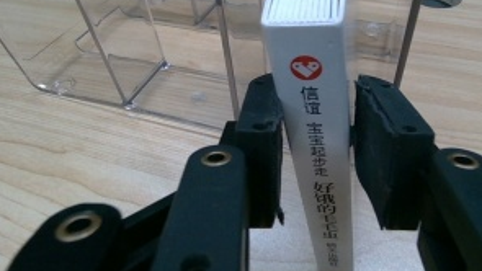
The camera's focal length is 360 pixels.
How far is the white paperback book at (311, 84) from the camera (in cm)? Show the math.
Actual span ~ 1.6 cm
Edges: (277, 85), (349, 84)
Apparent span = sqrt((349 - 277)**2 + (85 - 84)**2) = 72 px
Distance = focal length * actual span / apparent span = 360 * 1.6 / 72 = 8.0 cm
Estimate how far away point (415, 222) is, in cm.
8.1
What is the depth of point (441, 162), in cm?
6.9
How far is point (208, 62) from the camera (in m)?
0.267
